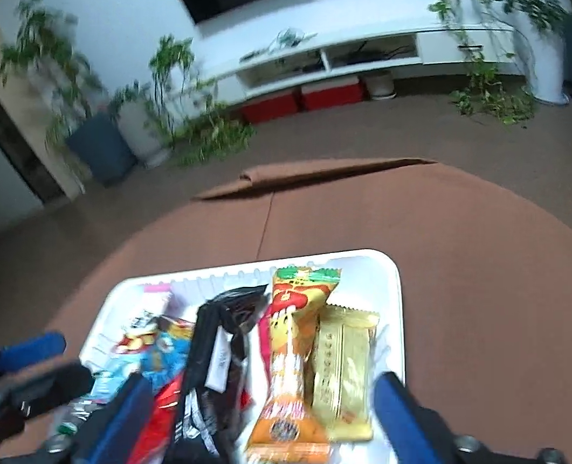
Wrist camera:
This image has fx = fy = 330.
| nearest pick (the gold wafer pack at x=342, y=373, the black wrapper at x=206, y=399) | black wrapper |
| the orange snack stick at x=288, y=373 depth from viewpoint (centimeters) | 15.9 |
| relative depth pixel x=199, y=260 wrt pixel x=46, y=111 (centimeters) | -186.2 |
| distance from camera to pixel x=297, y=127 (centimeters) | 180.5 |
